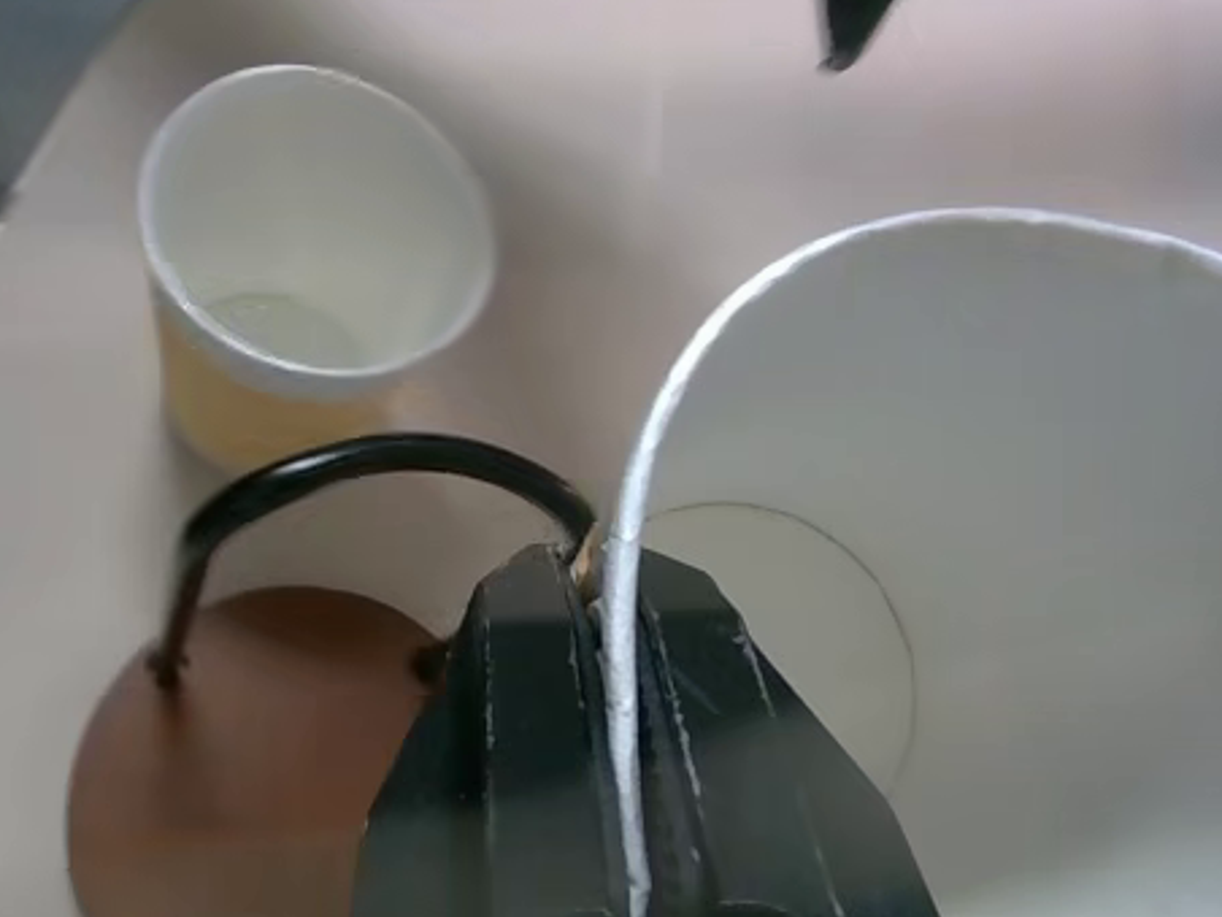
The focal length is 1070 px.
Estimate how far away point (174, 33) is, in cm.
31.9
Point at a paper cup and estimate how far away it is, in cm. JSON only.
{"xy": [317, 236], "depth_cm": 26.4}
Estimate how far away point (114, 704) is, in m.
0.24
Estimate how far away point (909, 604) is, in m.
0.15
